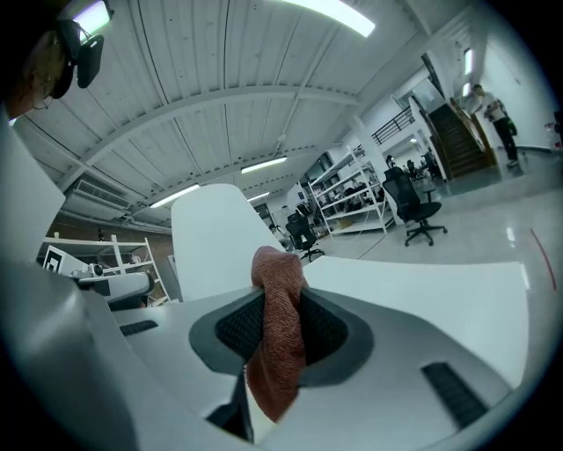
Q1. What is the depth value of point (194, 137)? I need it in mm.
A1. 1766

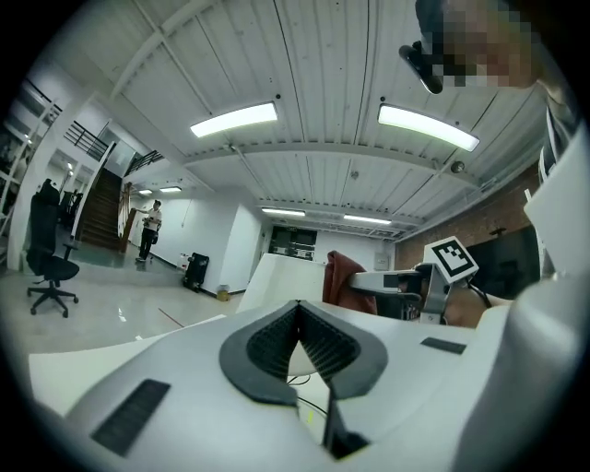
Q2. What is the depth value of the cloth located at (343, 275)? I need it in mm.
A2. 211

